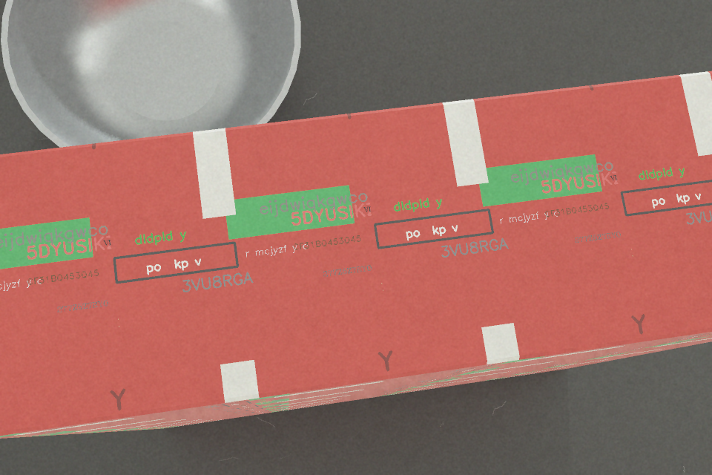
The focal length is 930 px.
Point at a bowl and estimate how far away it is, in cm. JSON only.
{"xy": [148, 64], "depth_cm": 48.2}
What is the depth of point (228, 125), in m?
0.470
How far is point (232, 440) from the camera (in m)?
0.452
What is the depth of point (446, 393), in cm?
46.4
